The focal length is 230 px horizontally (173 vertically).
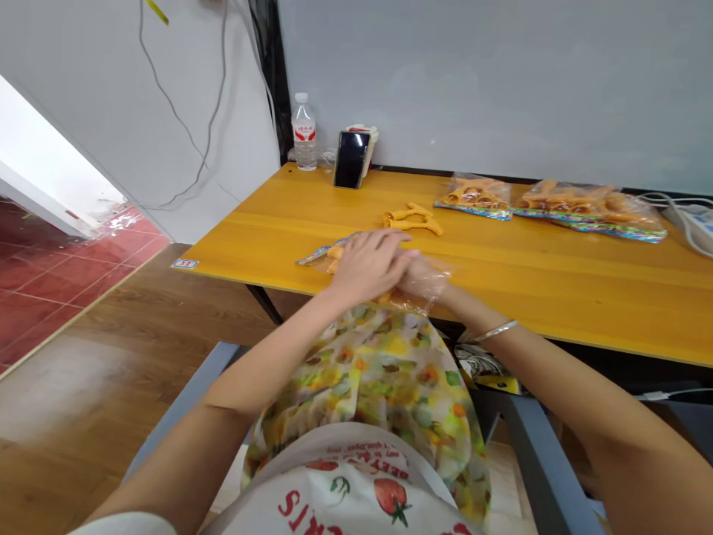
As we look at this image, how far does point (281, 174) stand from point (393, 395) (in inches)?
29.37

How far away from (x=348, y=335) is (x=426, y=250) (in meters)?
0.29

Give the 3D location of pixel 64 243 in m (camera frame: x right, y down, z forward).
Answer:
(-2.062, -0.225, 1.439)

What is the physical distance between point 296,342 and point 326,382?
0.23 m

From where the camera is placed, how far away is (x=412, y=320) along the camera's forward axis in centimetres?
49.0

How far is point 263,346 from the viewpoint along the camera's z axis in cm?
27.4

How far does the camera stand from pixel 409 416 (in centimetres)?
39.0

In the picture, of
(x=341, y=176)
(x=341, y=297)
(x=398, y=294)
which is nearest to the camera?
(x=341, y=297)

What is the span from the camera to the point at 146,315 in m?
1.02

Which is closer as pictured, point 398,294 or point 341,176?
point 398,294

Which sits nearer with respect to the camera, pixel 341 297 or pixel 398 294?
pixel 341 297

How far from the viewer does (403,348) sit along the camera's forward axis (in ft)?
1.50

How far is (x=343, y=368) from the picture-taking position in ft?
1.51

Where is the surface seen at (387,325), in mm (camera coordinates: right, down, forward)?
(60, 152, 472)

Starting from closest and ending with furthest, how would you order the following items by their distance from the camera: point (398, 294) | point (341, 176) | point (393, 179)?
point (398, 294)
point (341, 176)
point (393, 179)

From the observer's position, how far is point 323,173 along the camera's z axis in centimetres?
67.5

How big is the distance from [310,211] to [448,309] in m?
0.40

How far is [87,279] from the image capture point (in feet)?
4.30

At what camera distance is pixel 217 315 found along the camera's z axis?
1043 millimetres

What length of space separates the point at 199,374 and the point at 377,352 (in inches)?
12.07

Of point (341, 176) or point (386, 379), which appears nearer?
point (386, 379)

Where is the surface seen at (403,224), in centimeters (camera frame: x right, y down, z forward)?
(9.7, -12.1, 51.0)

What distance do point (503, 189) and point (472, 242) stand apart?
0.28 meters
